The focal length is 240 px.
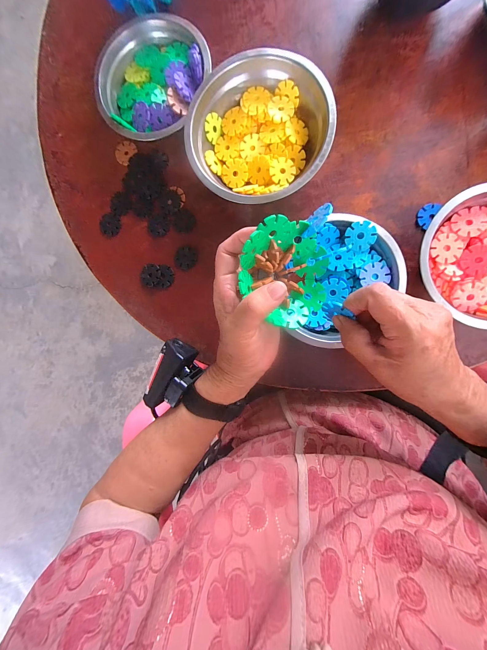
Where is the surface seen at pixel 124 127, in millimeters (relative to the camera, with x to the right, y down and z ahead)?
(-145, -240, 294)

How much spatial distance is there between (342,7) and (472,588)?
57.0 centimetres

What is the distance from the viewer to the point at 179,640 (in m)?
0.134

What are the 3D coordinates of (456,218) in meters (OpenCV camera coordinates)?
(0.231, -0.115, 0.262)

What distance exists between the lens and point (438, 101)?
287 mm

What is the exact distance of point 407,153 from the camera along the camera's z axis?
0.295m

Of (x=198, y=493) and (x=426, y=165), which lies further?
(x=426, y=165)

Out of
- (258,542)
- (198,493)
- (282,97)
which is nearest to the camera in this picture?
(258,542)

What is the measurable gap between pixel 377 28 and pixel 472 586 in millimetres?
539

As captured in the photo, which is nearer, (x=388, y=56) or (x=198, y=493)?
(x=198, y=493)

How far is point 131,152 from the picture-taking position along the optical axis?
0.336 metres

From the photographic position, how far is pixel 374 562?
165mm

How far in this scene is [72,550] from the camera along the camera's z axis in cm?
19.7

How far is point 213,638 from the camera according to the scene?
138 millimetres

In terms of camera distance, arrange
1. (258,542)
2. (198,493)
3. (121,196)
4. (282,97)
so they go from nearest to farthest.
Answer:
(258,542), (198,493), (282,97), (121,196)

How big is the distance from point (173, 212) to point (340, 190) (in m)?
0.220

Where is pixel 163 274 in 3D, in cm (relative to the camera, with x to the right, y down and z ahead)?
(-11.0, -7.0, 33.4)

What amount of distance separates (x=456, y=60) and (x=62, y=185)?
529 mm

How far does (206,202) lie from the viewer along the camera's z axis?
329 millimetres

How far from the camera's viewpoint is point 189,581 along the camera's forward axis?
0.507 ft

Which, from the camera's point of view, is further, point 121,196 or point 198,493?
point 121,196

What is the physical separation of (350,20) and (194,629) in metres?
0.591

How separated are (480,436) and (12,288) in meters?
1.346
